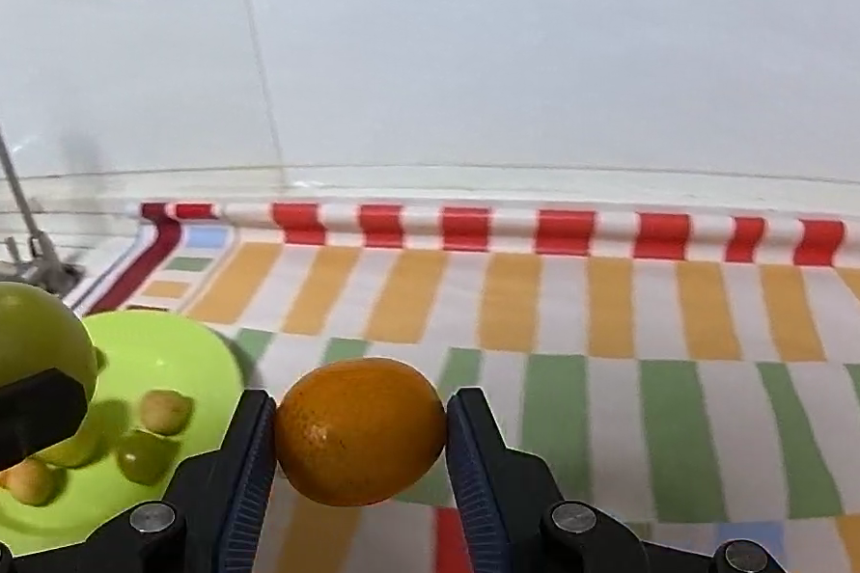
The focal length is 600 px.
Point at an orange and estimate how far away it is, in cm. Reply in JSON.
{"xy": [360, 427], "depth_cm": 10.8}
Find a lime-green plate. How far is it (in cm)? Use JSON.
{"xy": [151, 349], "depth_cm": 38.1}
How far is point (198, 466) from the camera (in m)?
0.09
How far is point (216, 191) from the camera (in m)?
0.51
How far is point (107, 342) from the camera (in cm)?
39.2
